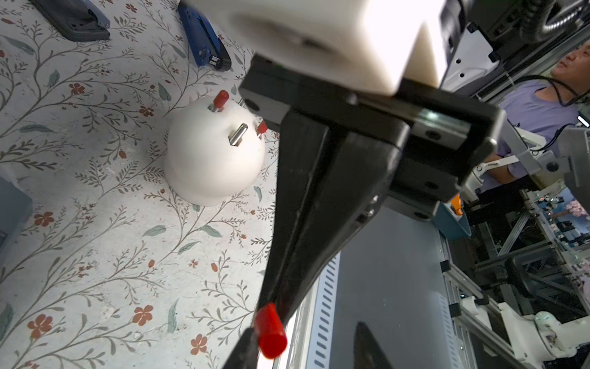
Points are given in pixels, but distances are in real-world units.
Question: I'm wondering how far the spot at 95,108 is from the spot at 34,5. Tell me briefly.
Answer: Approximately 0.153 metres.

Question: Guess how far the spot at 95,108 is from the lens. Tell me briefly.
Answer: Estimated at 0.338 metres.

Question: Can you tell me which is farther away, the spot at 168,171 or the spot at 251,209? Tell me briefly.
Answer: The spot at 251,209 is the farther one.

Question: Quick one: depth of the spot at 220,342? Tell me briefly.
Answer: Roughly 0.299 metres from the viewpoint.

Question: Is the spot at 34,5 less than 0.2 metres away from where the picture was taken?
Answer: no

Question: Distance of the spot at 536,141 from the lens? Tell me briefly.
Answer: Close to 0.686 metres.

Question: How far into the scene is the spot at 202,147, counting from the camera? Tell me briefly.
Answer: It's 0.297 metres away.

